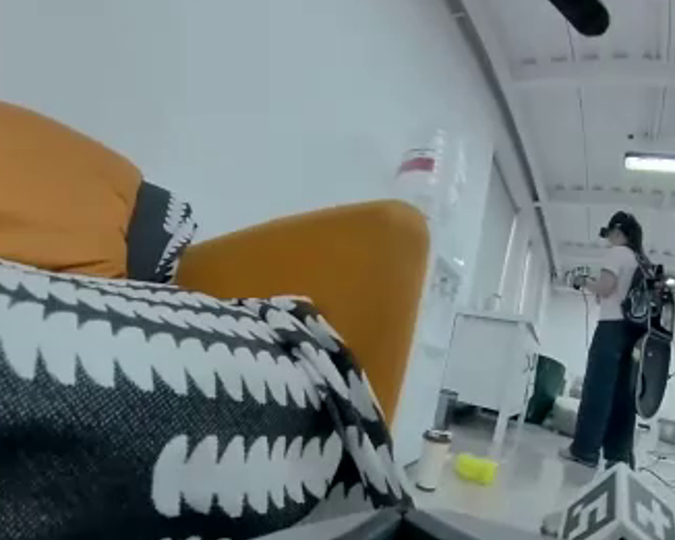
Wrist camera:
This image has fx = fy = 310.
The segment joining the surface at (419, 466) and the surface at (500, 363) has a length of 4 feet.
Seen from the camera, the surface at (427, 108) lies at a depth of 6 feet.
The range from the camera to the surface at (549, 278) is 16 feet.
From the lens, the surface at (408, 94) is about 5 feet away.
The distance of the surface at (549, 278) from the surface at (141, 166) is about 19 feet.
